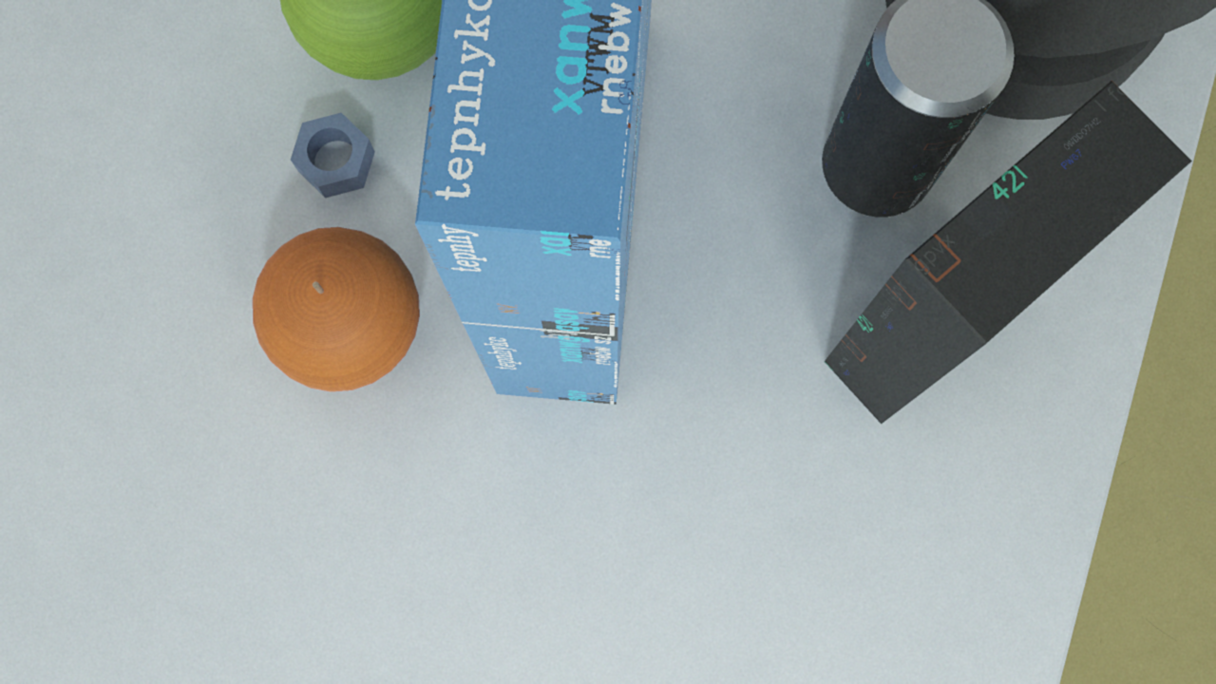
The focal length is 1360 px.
- pixel column 104, row 466-pixel column 938, row 361 closer to camera: pixel column 938, row 361
- pixel column 860, row 50 z distance from camera: 0.650 m
- closest to lens, the can located at column 915, row 102 or the box located at column 537, row 184: the box
